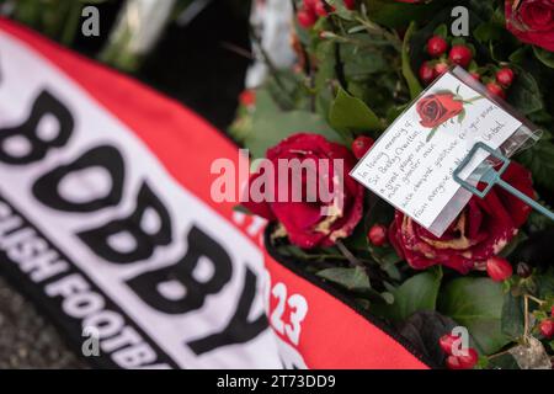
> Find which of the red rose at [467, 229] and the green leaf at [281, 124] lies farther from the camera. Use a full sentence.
As for the red rose at [467, 229] and the green leaf at [281, 124], the farther away is the green leaf.
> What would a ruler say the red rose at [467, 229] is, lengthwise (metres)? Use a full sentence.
The longest measurement of the red rose at [467, 229] is around 0.081 m.
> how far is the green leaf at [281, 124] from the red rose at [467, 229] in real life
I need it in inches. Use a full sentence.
The actual distance between the red rose at [467, 229] and the green leaf at [281, 124] is close to 8.1 in.
